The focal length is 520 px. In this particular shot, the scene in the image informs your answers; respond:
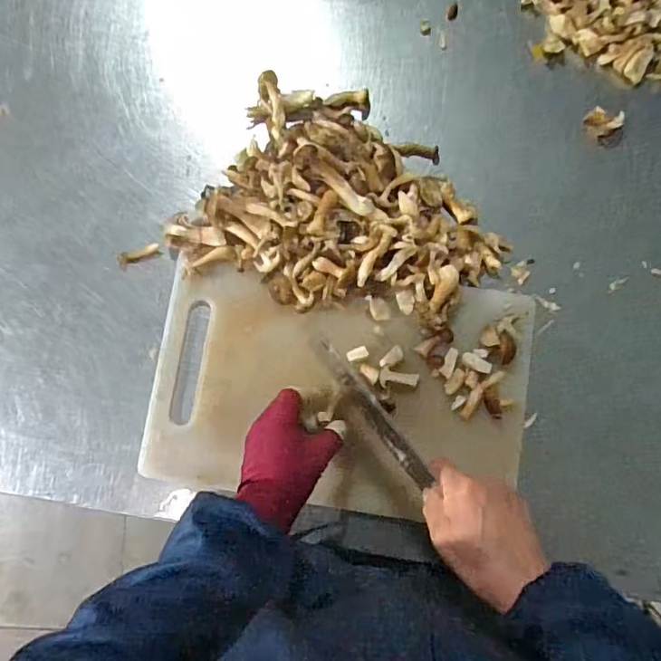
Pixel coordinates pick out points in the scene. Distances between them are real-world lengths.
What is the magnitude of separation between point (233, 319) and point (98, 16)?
39.4 cm

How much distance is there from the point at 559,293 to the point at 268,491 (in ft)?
1.221

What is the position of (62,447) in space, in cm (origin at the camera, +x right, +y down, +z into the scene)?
(-28.6, 12.5, 55.6)

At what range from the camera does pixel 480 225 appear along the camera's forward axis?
571mm

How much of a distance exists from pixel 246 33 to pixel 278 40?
3.8cm

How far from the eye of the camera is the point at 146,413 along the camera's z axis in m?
0.553

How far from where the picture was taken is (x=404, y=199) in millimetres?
544

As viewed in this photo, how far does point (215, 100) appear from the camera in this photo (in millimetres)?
605

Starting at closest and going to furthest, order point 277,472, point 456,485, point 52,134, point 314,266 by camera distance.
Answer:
1. point 456,485
2. point 277,472
3. point 314,266
4. point 52,134

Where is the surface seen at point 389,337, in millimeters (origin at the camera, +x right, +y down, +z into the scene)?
(63, 7, 549)

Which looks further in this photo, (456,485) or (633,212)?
(633,212)

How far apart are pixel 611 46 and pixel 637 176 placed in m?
0.145

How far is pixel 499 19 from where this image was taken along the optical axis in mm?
592

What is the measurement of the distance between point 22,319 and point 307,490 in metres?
0.377

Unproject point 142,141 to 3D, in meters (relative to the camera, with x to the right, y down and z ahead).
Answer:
(-0.214, -0.215, 0.594)

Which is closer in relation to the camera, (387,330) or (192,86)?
(387,330)

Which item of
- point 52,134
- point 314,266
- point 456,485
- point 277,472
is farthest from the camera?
point 52,134

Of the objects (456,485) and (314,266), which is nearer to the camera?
(456,485)

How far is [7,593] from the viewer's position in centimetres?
121.8

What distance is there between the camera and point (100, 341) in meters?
0.565

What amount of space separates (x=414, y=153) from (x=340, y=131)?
90mm

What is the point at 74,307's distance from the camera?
0.574 meters

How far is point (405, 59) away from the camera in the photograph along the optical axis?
23.41 inches
